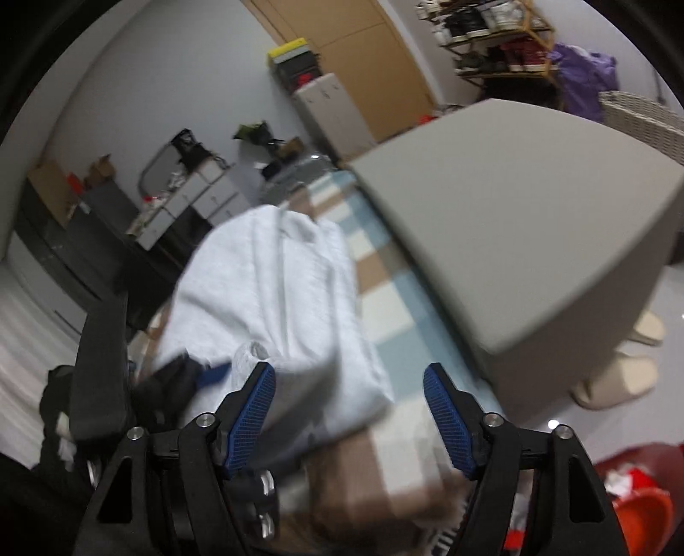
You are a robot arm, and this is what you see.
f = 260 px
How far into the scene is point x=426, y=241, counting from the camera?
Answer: 240 mm
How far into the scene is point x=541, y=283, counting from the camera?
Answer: 154 mm
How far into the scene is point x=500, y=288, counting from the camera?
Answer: 172 mm
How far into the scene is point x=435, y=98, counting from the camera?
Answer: 1793 mm
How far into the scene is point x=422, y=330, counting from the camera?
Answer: 255 mm
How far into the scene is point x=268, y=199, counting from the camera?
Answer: 1524 mm
